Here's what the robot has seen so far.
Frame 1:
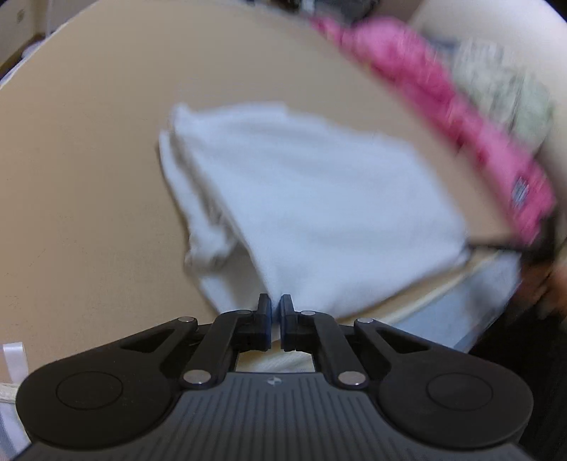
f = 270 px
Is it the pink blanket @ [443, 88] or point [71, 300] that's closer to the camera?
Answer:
point [71, 300]
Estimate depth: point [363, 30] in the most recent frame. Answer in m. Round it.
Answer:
1.05 m
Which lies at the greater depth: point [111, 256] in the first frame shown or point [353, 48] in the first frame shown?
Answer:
point [353, 48] in the first frame shown
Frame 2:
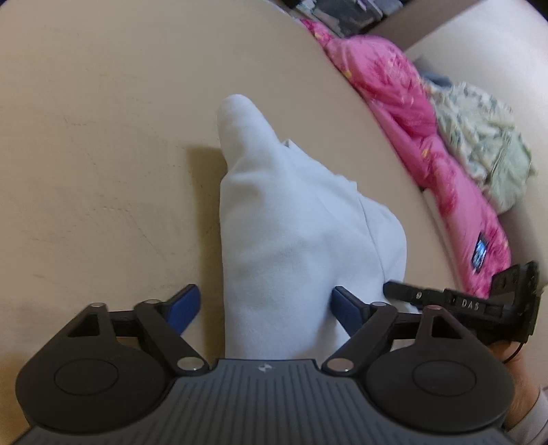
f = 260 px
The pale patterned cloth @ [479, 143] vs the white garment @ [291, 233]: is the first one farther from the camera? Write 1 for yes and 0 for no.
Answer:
1
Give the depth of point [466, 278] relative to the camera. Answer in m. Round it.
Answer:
0.76 m
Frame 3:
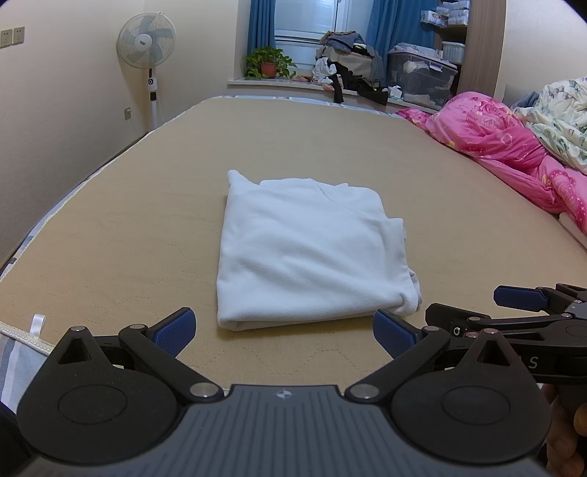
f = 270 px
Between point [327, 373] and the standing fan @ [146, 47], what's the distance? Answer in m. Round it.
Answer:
2.07 m
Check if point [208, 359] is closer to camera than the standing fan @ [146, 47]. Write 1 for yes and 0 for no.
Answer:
1
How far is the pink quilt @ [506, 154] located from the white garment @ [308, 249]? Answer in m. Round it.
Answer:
1.13 m
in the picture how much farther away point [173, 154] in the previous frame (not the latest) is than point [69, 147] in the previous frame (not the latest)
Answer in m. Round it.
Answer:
0.05 m
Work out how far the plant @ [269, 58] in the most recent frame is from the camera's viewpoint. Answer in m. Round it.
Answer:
1.95 m
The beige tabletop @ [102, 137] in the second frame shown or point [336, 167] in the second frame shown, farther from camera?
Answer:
point [336, 167] in the second frame shown
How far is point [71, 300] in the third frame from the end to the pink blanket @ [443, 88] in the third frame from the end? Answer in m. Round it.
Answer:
1.48 m
